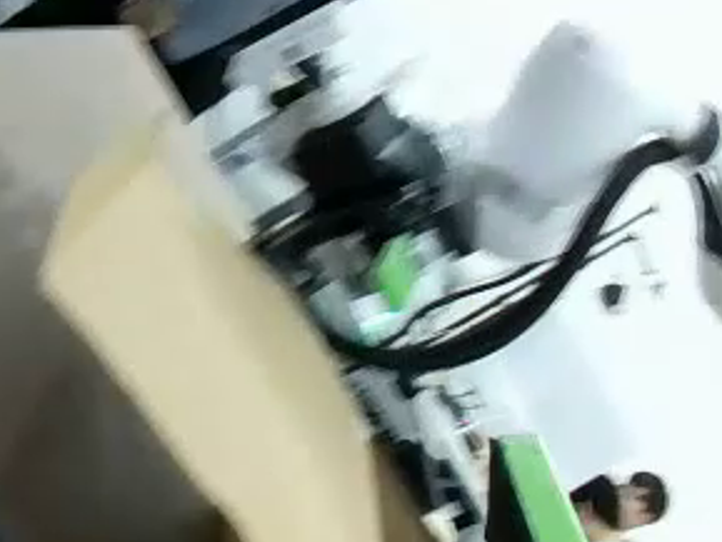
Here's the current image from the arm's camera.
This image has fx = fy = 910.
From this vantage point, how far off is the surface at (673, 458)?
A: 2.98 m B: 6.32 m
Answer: A
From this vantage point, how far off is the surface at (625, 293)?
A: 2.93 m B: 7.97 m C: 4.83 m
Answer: A
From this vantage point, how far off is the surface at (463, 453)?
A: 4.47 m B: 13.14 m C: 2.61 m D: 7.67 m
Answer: C
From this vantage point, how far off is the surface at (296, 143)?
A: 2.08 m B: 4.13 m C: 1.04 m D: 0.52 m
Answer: D
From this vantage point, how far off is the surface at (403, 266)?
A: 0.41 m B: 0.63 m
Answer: A
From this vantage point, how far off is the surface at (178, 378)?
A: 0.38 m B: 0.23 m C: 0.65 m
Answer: B
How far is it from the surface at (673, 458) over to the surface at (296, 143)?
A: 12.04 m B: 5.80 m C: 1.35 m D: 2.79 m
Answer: D
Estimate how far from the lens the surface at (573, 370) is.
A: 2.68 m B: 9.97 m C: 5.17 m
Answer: A
